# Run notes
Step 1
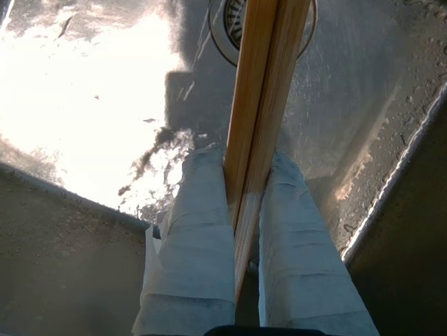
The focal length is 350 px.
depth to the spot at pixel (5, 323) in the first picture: 20.8cm
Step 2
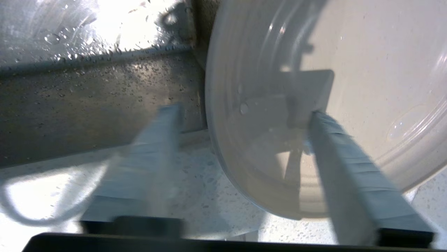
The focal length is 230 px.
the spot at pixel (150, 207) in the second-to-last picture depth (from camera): 41.3cm
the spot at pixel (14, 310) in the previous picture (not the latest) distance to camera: 22.2cm
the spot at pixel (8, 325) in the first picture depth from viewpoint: 20.8cm
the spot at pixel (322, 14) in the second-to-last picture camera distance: 39.8cm
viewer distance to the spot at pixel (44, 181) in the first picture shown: 37.9cm
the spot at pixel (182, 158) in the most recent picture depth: 15.3cm
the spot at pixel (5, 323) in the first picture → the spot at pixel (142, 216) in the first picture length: 21.1cm
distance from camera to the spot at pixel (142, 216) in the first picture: 41.2cm
